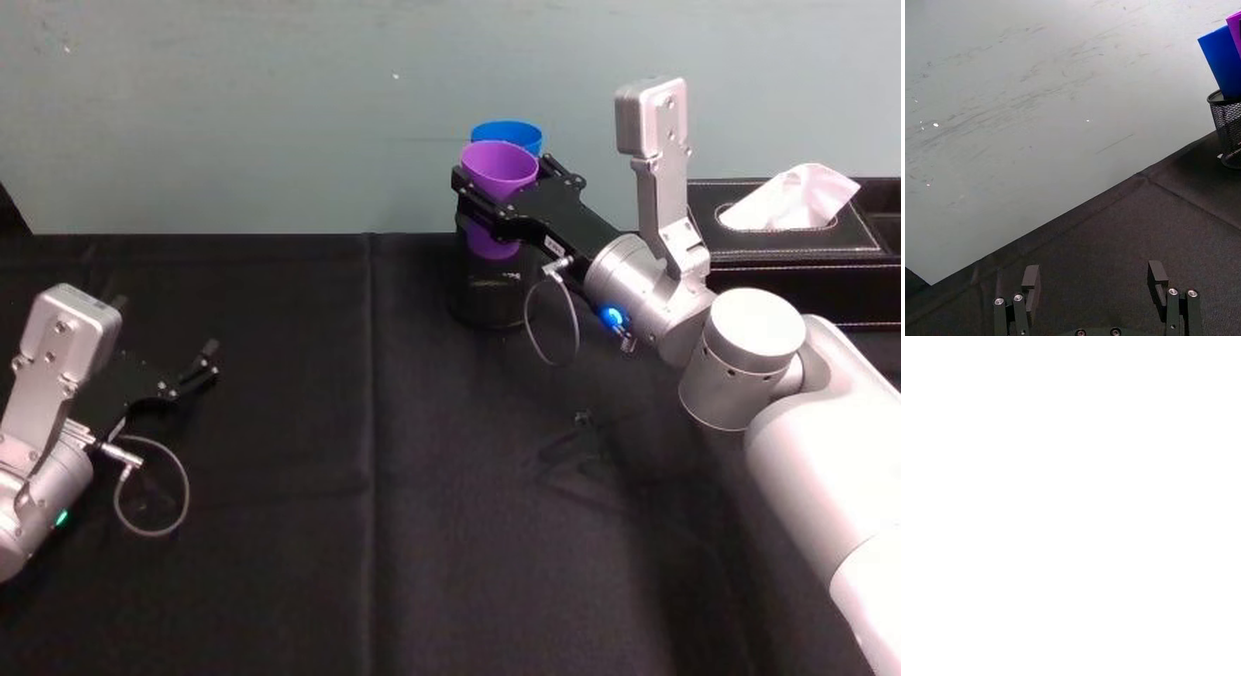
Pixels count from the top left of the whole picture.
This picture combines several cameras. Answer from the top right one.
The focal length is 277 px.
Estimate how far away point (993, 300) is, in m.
0.333
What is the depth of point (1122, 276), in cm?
29.2
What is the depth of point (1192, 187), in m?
0.379
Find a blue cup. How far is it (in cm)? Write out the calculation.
Position in the image: (1222, 59)
Opposite edges: (1212, 32), (1236, 96)
Size in the image = sqrt((1236 - 1212)^2 + (96 - 32)^2) = 68 px
Actual size: about 8.2 cm
Depth = focal length * actual size / size in the image = 277 * 8.2 / 68 = 33.4 cm
